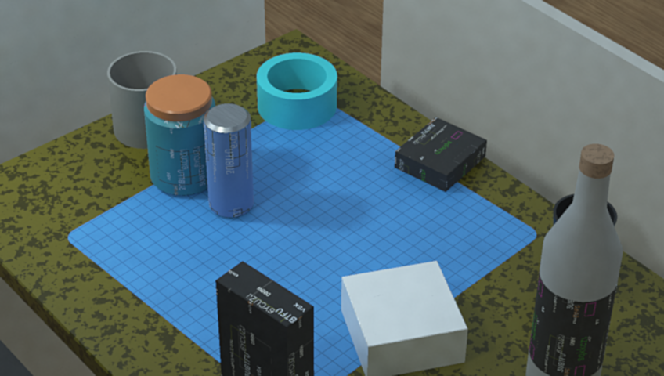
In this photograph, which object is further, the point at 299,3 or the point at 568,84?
the point at 299,3

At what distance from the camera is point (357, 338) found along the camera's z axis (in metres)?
1.531

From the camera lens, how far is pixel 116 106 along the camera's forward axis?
1790 mm

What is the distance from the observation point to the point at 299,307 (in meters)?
1.360

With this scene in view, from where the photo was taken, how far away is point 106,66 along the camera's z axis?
1945 millimetres

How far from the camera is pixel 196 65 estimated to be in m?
2.057

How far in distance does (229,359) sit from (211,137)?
300 millimetres

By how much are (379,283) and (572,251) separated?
25.9cm

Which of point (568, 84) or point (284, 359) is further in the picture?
point (568, 84)

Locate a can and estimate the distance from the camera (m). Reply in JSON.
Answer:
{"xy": [229, 160], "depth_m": 1.652}

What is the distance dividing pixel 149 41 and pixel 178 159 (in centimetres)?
32.6

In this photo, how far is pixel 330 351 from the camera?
1.548m

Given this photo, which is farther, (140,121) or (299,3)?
(299,3)

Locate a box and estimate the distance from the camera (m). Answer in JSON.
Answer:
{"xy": [403, 319], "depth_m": 1.513}

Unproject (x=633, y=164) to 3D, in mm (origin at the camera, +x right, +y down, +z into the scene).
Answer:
(386, -30, 1862)

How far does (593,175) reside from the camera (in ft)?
4.347

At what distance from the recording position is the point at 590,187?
4.379ft

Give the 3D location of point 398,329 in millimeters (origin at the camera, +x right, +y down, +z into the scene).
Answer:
(69, 146, 1502)

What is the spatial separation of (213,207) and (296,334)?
38.2cm
